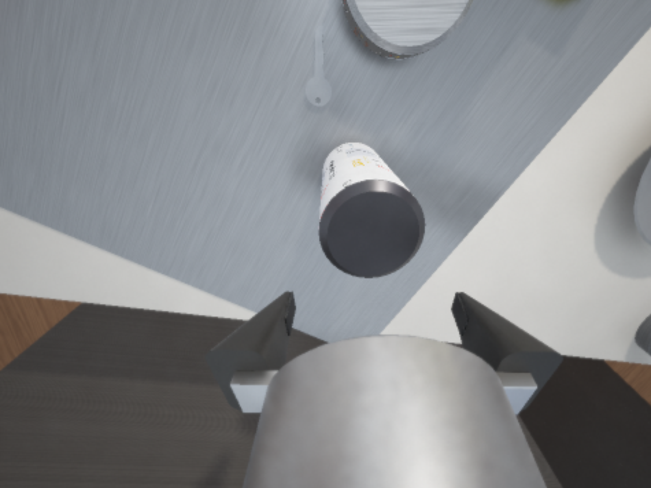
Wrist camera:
Distance from the claw tips to the can at pixel 366,214 is estimated at 1.6 in.
Looking at pixel 21,193 and pixel 99,206, the one closer to the robot's fingers is pixel 99,206.
Taken left-right from the claw, pixel 605,184 is located 9.3 in right.
